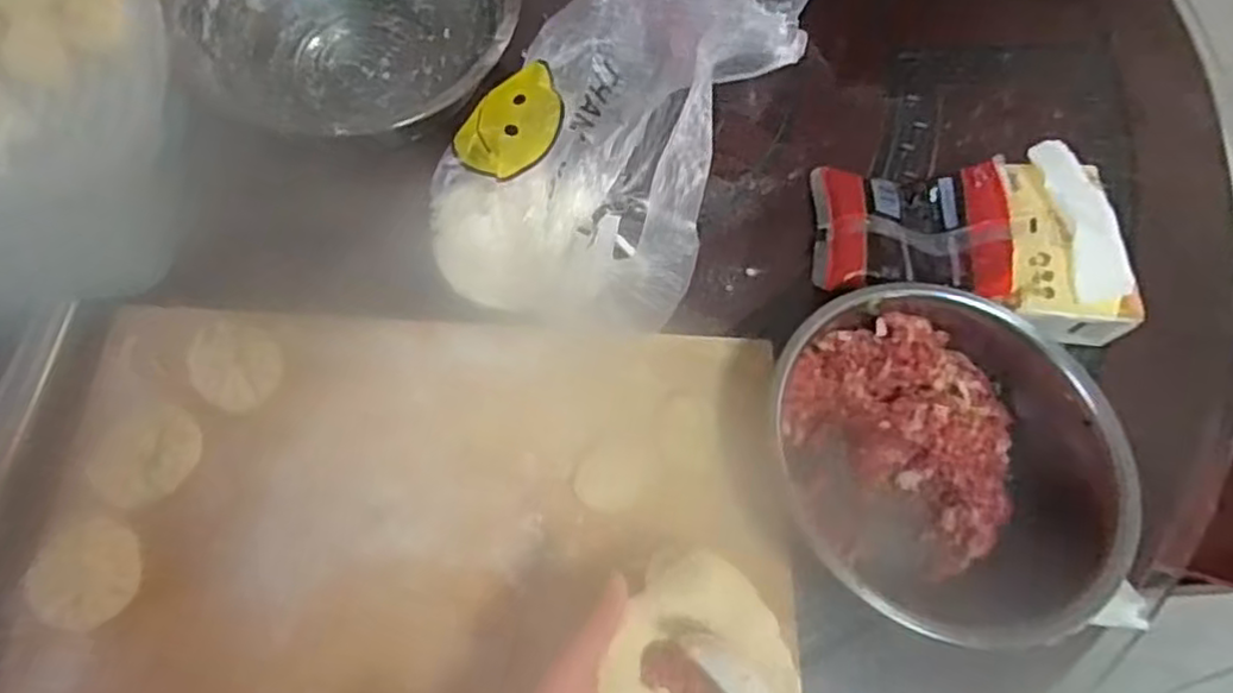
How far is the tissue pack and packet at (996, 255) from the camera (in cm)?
61.2
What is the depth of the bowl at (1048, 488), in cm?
51.9
